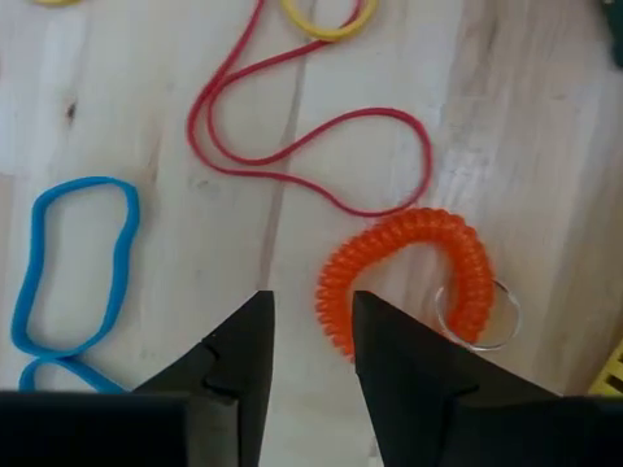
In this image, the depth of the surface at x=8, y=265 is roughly 142 millimetres.
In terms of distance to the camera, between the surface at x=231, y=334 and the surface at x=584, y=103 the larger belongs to the surface at x=584, y=103.
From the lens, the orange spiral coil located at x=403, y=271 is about 136 millimetres away.
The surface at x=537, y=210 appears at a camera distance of 133 millimetres.
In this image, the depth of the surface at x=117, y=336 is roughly 142 millimetres.
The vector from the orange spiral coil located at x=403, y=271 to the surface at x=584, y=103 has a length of 72 millimetres.
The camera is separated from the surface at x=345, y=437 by 141 millimetres.
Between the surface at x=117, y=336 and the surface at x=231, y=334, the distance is 87 millimetres.
